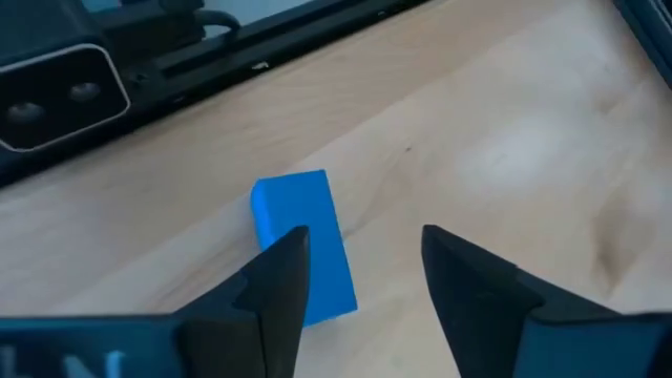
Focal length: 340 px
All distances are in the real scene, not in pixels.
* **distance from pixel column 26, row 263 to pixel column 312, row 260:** 4.3 in
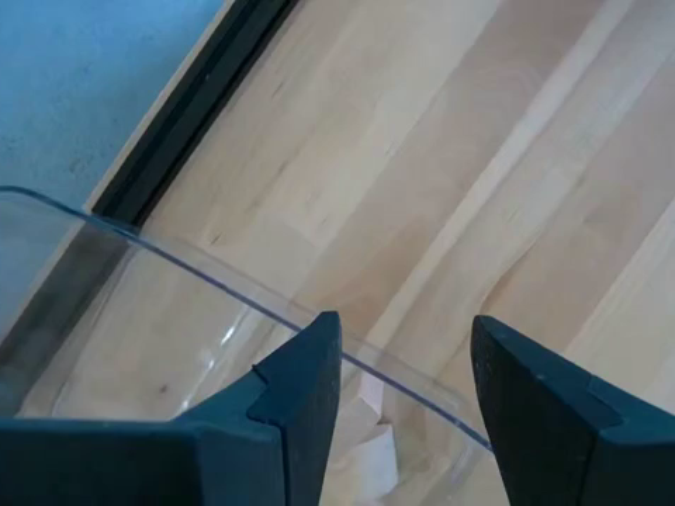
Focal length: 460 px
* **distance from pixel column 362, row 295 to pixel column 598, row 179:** 5.7 in
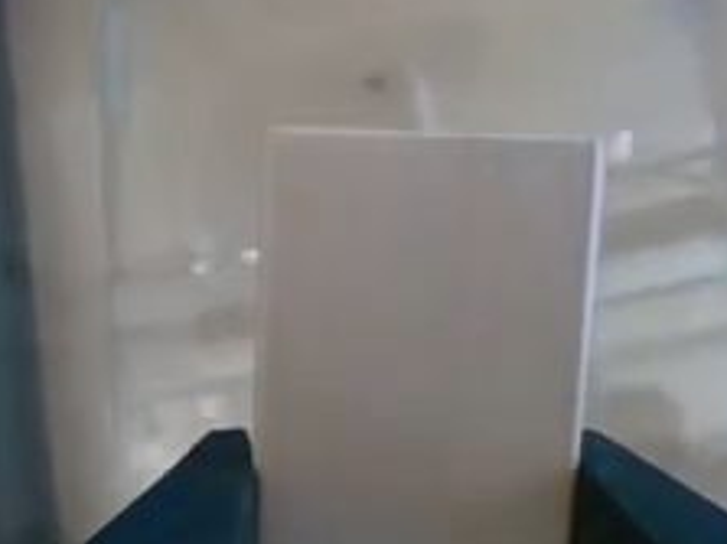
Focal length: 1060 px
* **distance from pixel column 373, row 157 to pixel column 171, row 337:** 6.6 in
